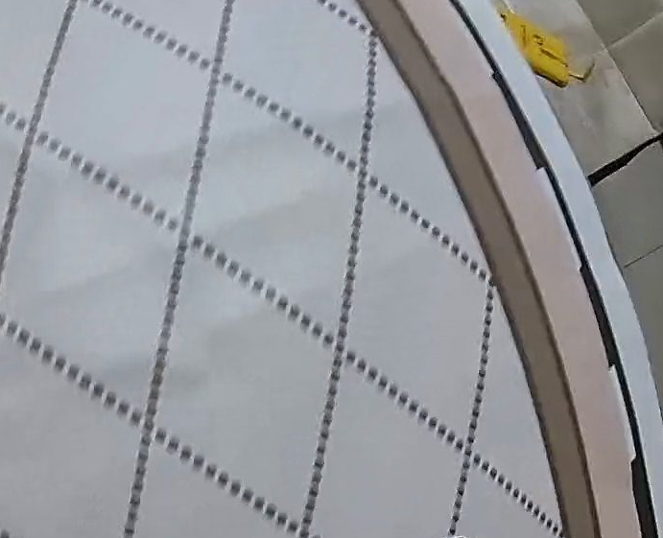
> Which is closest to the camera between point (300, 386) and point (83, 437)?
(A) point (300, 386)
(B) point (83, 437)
B
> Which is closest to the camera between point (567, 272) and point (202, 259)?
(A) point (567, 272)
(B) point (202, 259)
B
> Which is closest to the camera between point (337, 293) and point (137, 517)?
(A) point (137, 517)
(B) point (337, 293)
A
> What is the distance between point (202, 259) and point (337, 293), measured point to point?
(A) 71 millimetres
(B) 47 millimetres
B
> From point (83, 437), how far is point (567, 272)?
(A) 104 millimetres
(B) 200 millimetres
B
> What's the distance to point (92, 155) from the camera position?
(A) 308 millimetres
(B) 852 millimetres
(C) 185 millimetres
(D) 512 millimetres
C
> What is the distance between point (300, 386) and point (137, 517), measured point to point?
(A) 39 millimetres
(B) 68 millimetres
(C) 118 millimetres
B
